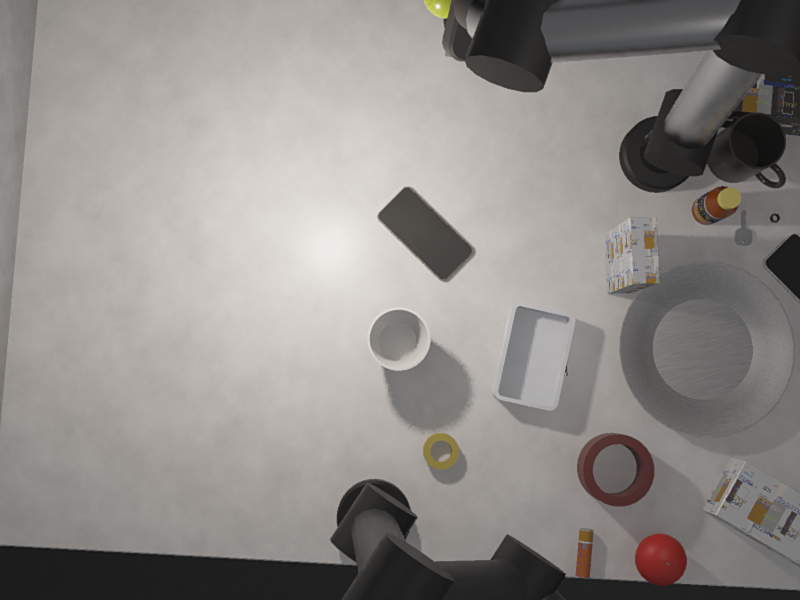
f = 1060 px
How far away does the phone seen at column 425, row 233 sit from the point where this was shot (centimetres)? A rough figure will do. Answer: 160
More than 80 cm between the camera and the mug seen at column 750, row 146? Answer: yes
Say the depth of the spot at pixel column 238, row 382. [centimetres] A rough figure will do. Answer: 159
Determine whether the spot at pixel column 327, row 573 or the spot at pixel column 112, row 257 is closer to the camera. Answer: spot at pixel column 112, row 257
